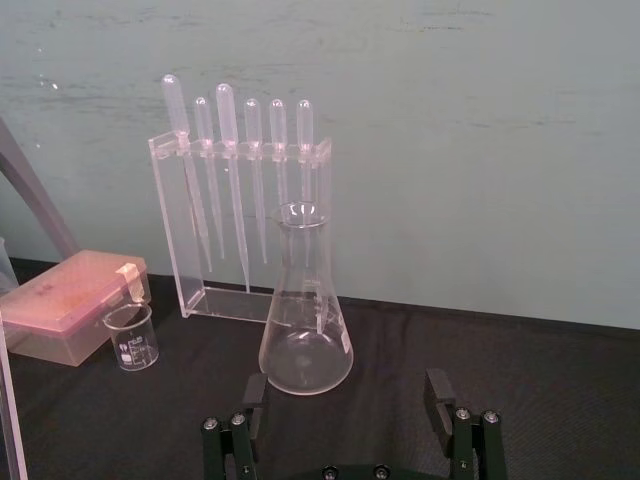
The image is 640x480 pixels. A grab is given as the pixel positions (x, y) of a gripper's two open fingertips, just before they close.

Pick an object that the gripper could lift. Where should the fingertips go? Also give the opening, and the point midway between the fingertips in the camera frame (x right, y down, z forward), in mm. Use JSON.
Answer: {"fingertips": [[100, 352], [168, 329]], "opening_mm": 60, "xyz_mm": [-175, 87, 363]}

